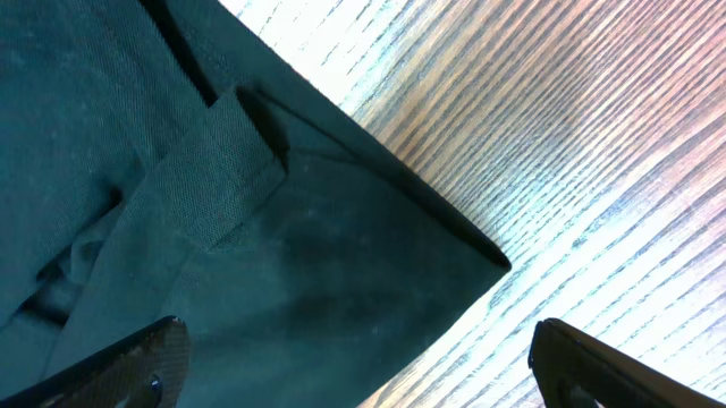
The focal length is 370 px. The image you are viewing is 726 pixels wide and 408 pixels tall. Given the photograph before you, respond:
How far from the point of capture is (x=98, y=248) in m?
0.175

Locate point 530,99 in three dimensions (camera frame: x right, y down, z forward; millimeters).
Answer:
(66, -40, 141)

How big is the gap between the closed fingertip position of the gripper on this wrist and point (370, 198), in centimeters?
7.1

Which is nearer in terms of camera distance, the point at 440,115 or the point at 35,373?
the point at 440,115

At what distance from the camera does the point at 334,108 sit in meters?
0.148

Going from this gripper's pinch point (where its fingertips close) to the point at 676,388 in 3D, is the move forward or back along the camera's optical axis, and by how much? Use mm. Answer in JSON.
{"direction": "back", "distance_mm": 35}

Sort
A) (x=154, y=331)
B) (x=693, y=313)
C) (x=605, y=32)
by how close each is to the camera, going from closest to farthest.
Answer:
(x=154, y=331)
(x=605, y=32)
(x=693, y=313)

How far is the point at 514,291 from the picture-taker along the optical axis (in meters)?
0.168

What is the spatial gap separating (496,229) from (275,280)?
0.103m

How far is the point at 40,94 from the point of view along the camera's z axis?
16.0 centimetres

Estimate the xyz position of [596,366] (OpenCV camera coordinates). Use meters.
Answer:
(0.046, 0.032, 0.070)

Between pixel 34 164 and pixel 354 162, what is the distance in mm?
152

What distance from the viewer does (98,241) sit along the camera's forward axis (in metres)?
0.174

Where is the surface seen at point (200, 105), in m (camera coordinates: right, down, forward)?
(-0.064, -0.039, 0.148)

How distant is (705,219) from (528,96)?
0.295ft

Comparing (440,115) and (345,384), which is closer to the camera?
(440,115)

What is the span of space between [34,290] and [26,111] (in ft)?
0.309

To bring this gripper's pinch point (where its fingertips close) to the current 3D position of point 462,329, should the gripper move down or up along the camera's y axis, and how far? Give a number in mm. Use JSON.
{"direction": "down", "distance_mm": 27}

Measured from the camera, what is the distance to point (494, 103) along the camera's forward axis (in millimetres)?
143

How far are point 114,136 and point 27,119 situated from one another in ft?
0.135

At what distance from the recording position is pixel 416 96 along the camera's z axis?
0.145 meters

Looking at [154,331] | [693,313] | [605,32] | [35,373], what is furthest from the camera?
[35,373]

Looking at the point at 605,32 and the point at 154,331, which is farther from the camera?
the point at 605,32

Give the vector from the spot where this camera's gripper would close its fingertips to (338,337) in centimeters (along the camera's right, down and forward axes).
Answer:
(-1.0, 3.1, 8.5)

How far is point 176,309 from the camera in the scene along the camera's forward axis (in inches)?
7.16

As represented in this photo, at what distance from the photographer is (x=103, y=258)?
0.170 m

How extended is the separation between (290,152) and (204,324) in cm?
10.1
